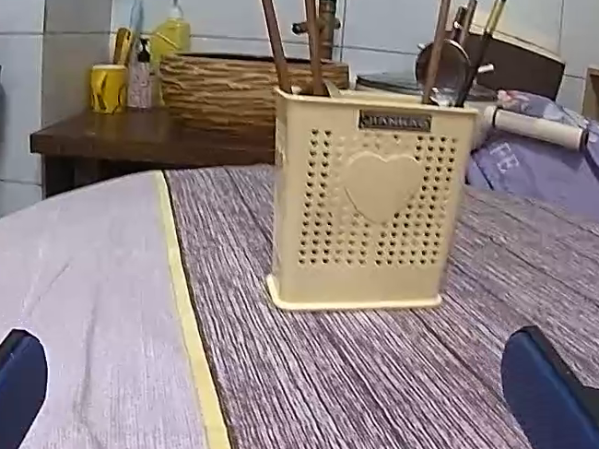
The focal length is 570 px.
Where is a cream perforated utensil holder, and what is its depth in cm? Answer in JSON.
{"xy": [371, 172], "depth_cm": 38.6}
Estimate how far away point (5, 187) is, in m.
1.073
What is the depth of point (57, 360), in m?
0.311
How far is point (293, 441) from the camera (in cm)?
26.3
